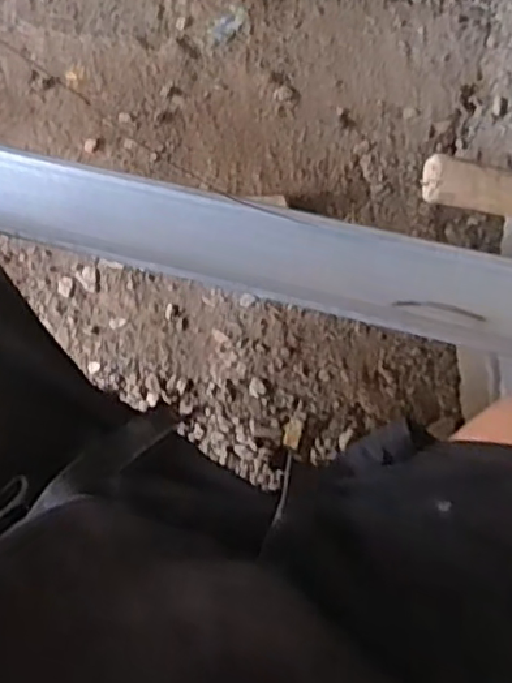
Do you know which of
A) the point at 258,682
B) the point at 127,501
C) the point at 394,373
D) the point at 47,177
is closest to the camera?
the point at 258,682

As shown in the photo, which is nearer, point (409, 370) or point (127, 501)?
point (127, 501)

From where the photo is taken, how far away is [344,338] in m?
0.832

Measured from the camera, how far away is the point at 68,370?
54.7 cm

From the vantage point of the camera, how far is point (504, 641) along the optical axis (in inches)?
20.06

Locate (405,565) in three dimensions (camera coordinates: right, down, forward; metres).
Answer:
(0.084, 0.126, 0.502)

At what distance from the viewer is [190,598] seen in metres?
0.401

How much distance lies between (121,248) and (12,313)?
0.120m

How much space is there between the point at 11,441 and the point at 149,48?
48.3 cm

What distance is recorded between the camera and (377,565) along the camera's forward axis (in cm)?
50.7

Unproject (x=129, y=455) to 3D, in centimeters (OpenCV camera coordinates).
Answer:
(-9.2, 7.5, 53.0)

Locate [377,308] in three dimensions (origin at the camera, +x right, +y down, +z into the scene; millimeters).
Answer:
(90, -32, 597)

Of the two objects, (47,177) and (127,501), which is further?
(47,177)

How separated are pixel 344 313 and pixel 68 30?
18.46 inches

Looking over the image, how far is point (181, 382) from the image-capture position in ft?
2.658

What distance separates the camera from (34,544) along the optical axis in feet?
1.242

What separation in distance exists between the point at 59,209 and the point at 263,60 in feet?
1.119

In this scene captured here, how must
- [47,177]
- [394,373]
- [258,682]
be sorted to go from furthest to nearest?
1. [394,373]
2. [47,177]
3. [258,682]

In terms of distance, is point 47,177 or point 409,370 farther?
point 409,370

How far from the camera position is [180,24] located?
778 millimetres

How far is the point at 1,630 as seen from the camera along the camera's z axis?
12.48 inches

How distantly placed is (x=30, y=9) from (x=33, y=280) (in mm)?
317

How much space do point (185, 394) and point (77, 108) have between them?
1.117 ft
